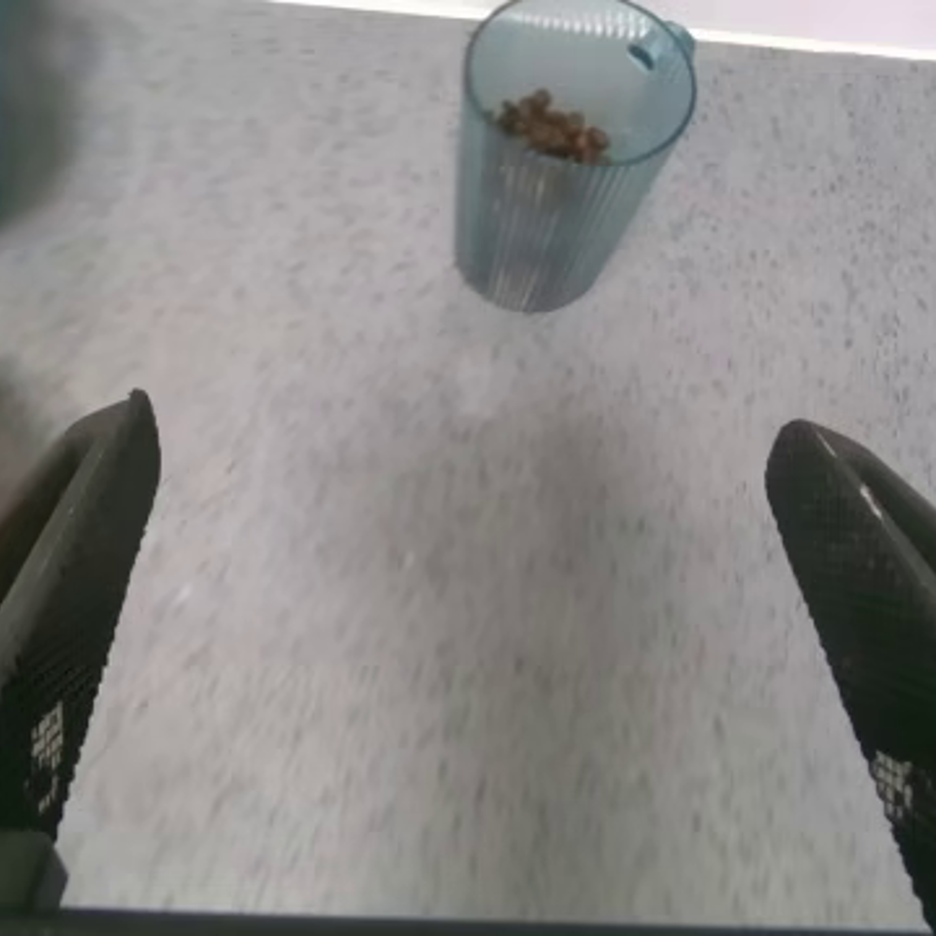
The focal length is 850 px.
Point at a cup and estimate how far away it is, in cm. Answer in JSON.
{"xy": [568, 183], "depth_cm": 29.9}
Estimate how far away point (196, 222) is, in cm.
40.6
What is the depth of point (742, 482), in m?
0.364
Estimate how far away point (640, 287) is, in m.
0.398
